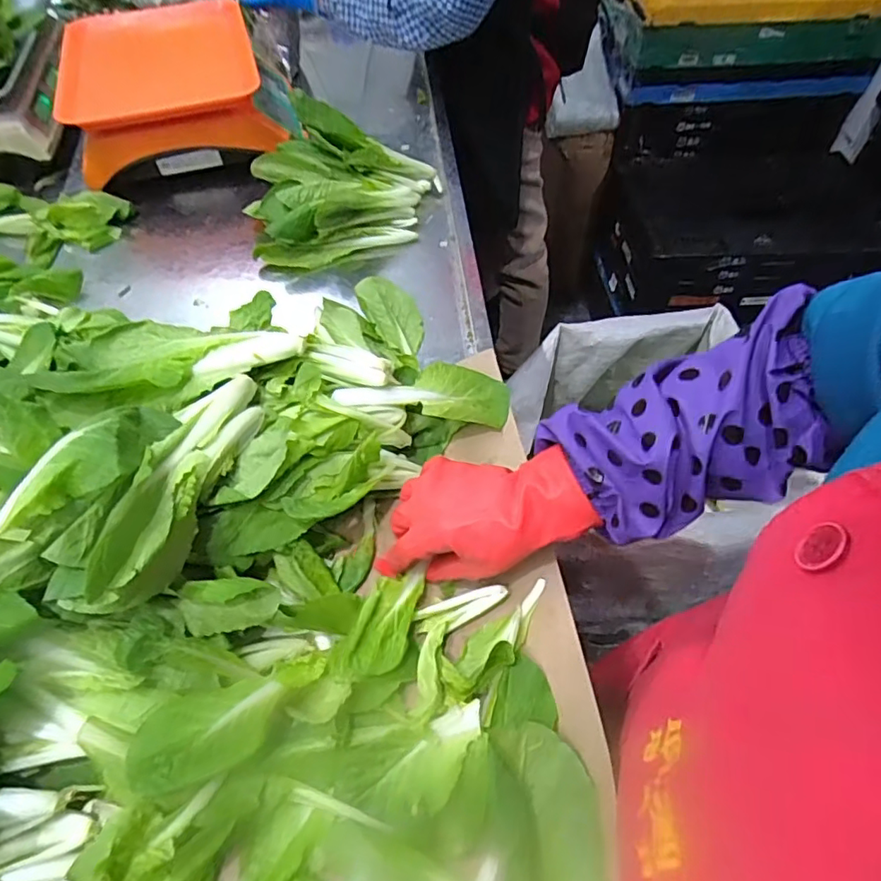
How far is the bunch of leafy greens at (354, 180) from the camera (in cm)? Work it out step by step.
Opposite edges: (257, 157), (413, 241)
Physical size ≈ 21.1 cm
Apparent size = √((413 - 257)² + (241 - 157)²) = 177 px
Focal length ≈ 560 px
Depth = focal length × physical size / apparent size = 560 × 21.1 / 177 = 66.8 cm
